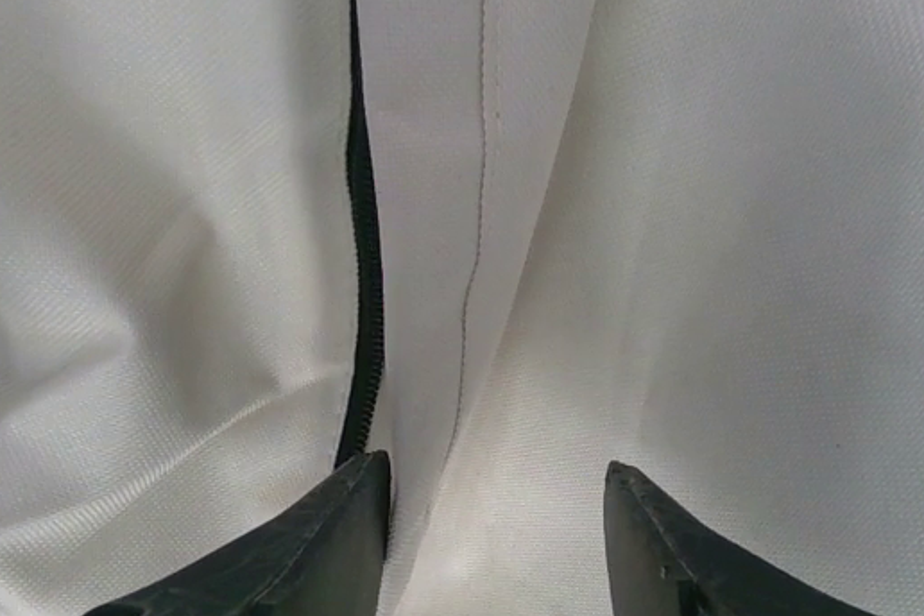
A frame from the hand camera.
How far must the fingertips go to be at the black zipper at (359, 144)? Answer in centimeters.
Distance from the fingertips to the black zipper at (359, 144): 7 cm.
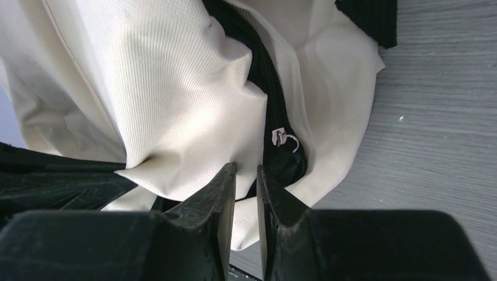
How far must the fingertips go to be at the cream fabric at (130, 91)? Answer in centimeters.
Distance from the fingertips to the cream fabric at (130, 91): 7 cm.
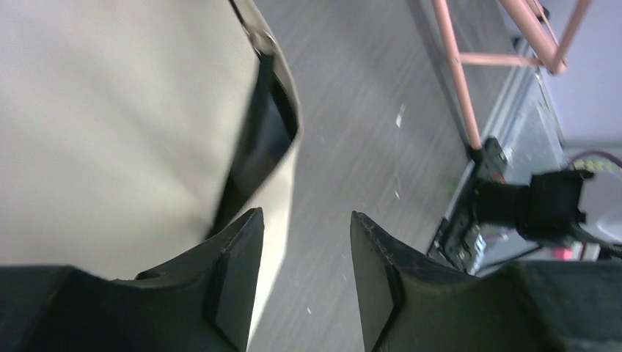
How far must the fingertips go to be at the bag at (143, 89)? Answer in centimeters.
Distance from the fingertips to the bag at (143, 89): 14 cm.
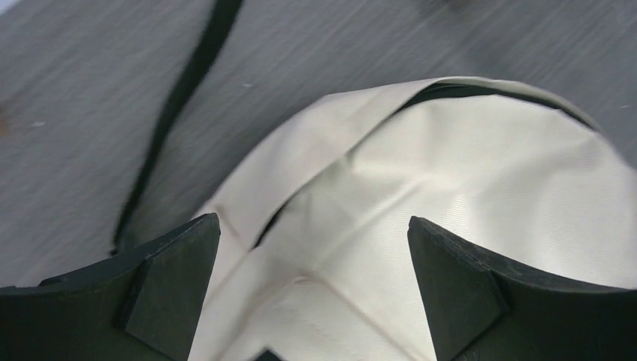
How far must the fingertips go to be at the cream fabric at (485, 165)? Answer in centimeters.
Distance from the fingertips to the cream fabric at (485, 165): 12 cm.
